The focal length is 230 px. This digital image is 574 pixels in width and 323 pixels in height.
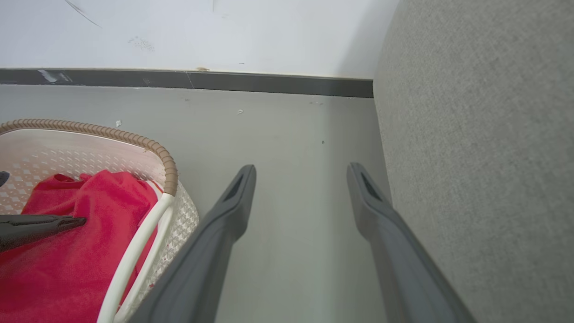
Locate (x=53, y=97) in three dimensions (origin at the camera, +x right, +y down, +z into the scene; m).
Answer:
(-0.546, -0.149, 0.516)

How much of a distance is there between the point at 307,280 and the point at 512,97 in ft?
1.000

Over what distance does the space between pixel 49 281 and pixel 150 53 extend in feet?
1.349

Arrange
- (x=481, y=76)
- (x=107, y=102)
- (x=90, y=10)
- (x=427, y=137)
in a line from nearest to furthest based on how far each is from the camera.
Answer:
(x=481, y=76) < (x=427, y=137) < (x=90, y=10) < (x=107, y=102)

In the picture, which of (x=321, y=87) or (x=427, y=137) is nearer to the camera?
(x=427, y=137)

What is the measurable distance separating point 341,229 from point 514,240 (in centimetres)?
26.7

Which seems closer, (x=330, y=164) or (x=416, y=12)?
(x=416, y=12)

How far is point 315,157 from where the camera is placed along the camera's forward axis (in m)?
0.430

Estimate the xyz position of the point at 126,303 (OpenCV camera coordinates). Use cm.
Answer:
(-12.8, 11.3, 17.8)

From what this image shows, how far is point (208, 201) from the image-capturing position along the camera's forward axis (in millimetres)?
385

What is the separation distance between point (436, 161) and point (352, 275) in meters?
0.229

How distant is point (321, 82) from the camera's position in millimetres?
475

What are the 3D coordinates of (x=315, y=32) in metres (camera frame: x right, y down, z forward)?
(0.049, -0.218, 0.387)

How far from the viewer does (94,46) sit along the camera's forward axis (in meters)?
0.449

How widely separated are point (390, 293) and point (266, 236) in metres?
0.309

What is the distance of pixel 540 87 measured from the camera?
0.101 metres

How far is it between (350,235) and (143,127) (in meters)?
0.445

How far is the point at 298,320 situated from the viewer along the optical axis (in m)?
0.300

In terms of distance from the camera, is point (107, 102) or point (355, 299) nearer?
point (355, 299)

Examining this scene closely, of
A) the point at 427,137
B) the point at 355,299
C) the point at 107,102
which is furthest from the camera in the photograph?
the point at 107,102

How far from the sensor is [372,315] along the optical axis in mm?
302

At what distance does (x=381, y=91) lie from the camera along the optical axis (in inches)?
12.08

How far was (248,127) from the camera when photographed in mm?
466
